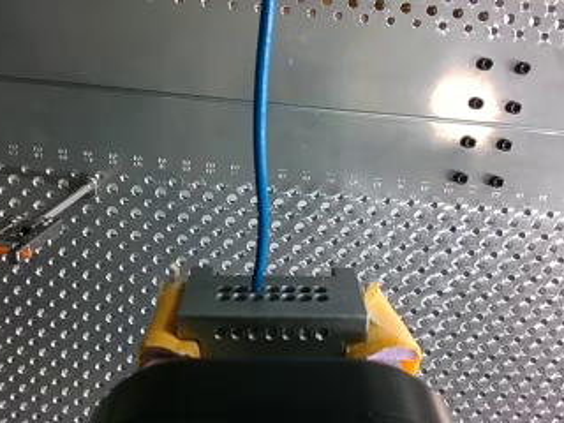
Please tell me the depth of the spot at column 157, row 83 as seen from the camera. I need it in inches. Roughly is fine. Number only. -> 16
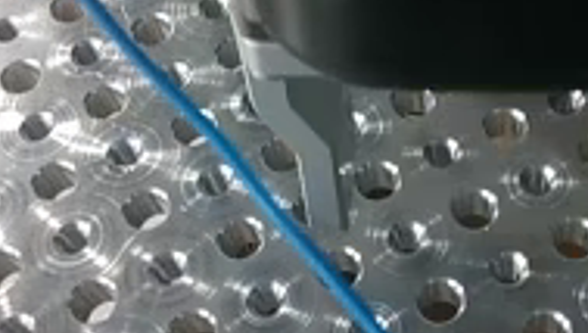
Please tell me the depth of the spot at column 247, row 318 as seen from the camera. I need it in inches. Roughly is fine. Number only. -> 7
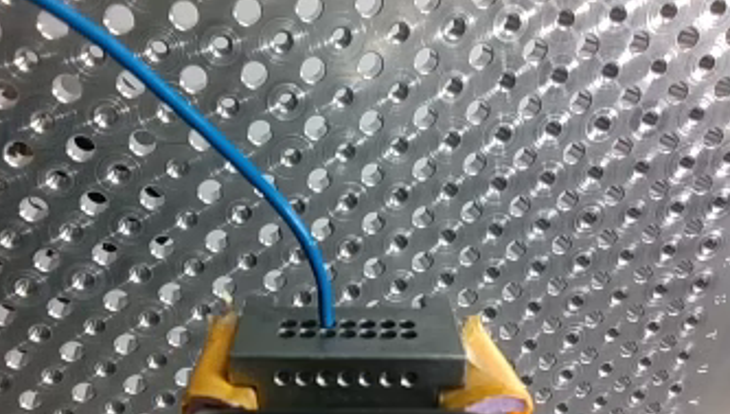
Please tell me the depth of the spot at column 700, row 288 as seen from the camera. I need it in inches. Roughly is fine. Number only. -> 12
